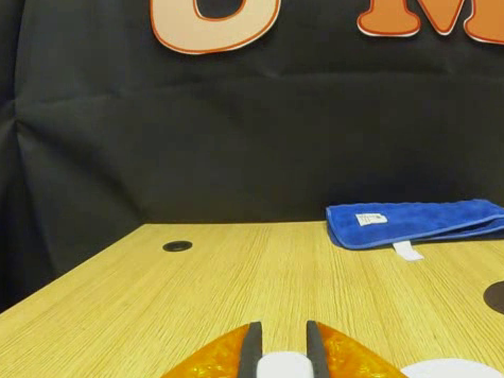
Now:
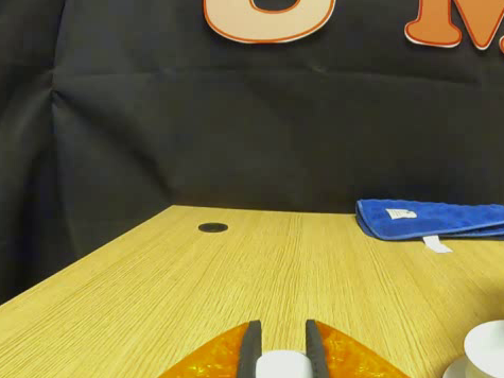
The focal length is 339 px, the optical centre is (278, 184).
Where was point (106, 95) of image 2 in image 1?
[66, 120]
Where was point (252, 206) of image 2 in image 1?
[221, 220]
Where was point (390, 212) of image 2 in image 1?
[360, 218]
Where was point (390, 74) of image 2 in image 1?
[348, 72]
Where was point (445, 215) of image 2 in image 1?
[419, 216]
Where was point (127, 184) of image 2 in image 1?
[98, 208]
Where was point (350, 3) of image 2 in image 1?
[298, 1]
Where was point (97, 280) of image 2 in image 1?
[57, 307]
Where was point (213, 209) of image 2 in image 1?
[183, 226]
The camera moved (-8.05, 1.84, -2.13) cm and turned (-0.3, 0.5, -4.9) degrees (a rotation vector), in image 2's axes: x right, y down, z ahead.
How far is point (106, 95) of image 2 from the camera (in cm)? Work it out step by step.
Match in image 1: (66, 120)
Lens distortion: too large to triangulate
Depth by eye ≈ 63.9 cm
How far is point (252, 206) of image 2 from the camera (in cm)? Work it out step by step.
Match in image 1: (221, 220)
Lens distortion: small
With the camera's turn undone = (221, 220) rotated by (0.3, -0.5, 4.9) degrees = (215, 213)
Shift in x = 215 - 252 = -37 px
Pixels from centre = 215 - 278 = -63 px
Depth = (focal length · move right - pixels from centre · move ahead) / shift = (339 · (-8.05) - (-63) · (-2.13)) / (-37) = (-2728.95 - 134.19) / (-37) = -2863.14 / (-37) = 77.4 cm
